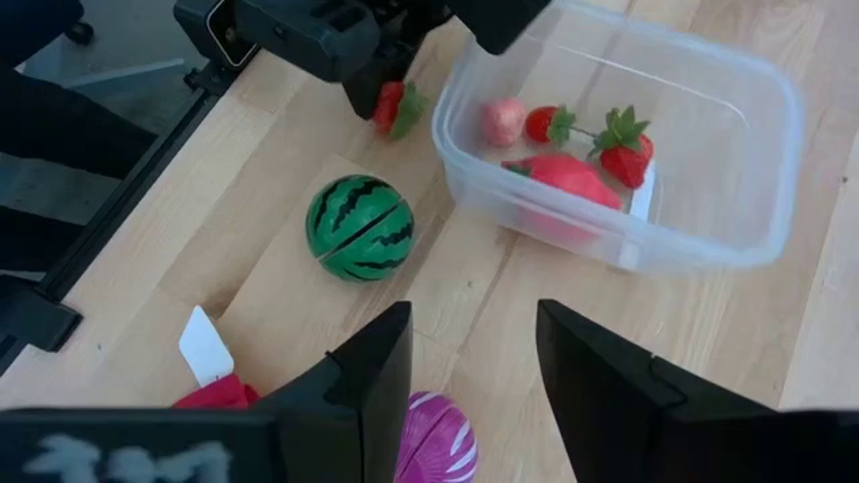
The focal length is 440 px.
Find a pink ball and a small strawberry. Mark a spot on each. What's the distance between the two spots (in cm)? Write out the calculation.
Pink ball: pixel (505, 113), depth ≈ 27.8 cm
Small strawberry: pixel (550, 121), depth ≈ 28.2 cm
Offset across the image ≈ 3.1 cm
Depth offset = 28.2 - 27.8 = 0.4 cm
Straight-line distance = sqrt(offset across the image^2 + depth offset^2) = sqrt(3.1^2 + 0.4^2) = 3.1 cm
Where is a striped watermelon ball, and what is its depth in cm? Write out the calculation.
Pixel: (359, 223)
Edges: (321, 190), (397, 266)
Span in pixels = sqrt((397 - 321)^2 + (266 - 190)^2) = 107 px
Actual span ≈ 5.8 cm
Distance from the camera = focal length * actual span / span in pixels = 440 * 5.8 / 107 = 23.9 cm
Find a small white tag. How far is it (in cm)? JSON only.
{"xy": [204, 350], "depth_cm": 24.7}
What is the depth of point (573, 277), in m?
0.282
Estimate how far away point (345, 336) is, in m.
0.267
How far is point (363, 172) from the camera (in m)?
0.296
